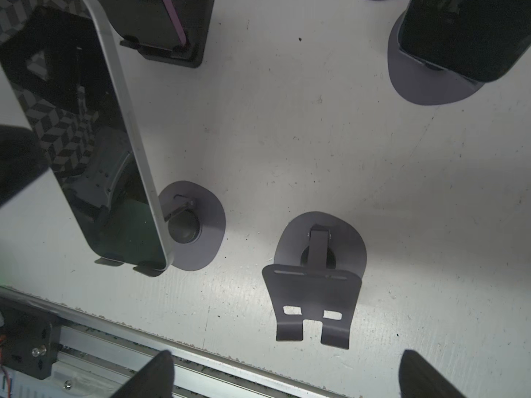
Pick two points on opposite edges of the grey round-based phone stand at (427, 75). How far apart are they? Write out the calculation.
Actual size ≈ 7.3 cm
Edge pixels: (388, 41), (455, 101)
Size in the image = √((455 - 388)² + (101 - 41)²) = 90 px
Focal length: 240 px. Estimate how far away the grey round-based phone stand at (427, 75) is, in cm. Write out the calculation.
Distance from the camera = focal length × actual size / size in the image = 240 × 7.3 / 90 = 19.5 cm
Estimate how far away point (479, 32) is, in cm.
14.0
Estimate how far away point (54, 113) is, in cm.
13.2
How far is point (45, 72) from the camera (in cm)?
12.2
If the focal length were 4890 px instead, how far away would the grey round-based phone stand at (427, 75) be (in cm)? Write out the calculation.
Distance from the camera = focal length × actual size / size in the image = 4890 × 7.3 / 90 = 396.6 cm
